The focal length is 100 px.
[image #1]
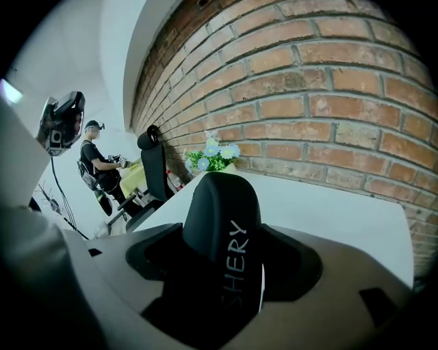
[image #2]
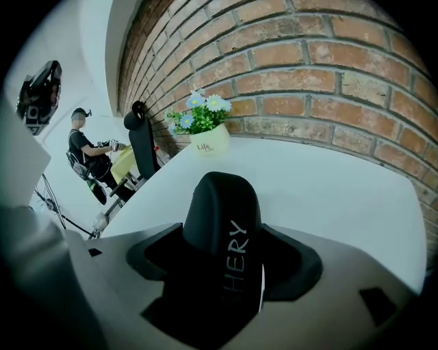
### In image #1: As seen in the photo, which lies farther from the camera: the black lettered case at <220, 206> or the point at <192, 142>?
the point at <192, 142>

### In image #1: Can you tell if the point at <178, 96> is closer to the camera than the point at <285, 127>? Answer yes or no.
no

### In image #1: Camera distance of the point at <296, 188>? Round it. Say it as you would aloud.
twenty-seven centimetres

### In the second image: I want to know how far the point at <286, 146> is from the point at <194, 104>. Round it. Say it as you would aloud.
twenty-five centimetres

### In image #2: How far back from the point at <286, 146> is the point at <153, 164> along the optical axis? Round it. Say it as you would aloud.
forty-one centimetres

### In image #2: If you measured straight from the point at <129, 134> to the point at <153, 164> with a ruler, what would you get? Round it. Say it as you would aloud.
fifty-three centimetres

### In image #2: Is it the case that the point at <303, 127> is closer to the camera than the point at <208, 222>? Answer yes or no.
no

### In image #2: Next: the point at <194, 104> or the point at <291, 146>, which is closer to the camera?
the point at <194, 104>

